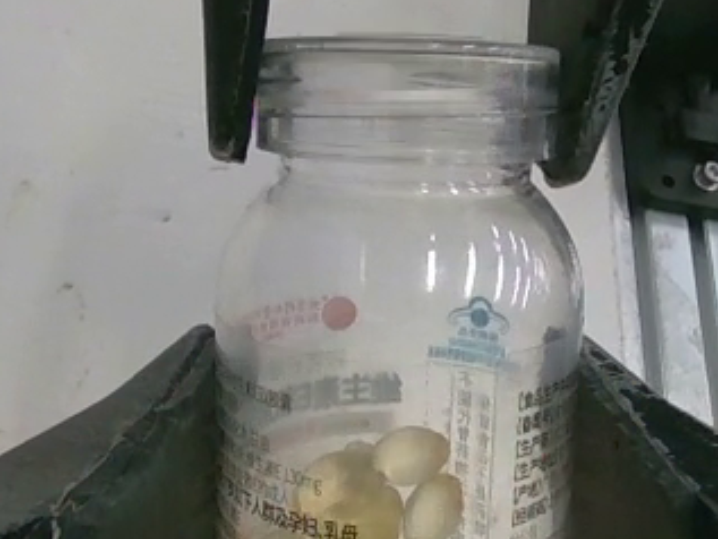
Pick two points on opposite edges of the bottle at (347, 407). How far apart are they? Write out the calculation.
True size ≈ 4.6 cm
Edge pixels: (220, 407), (571, 407)
Size in pixels = 571 - 220 = 351 px
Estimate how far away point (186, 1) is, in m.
0.37
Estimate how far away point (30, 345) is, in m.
0.29
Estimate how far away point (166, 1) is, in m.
0.37
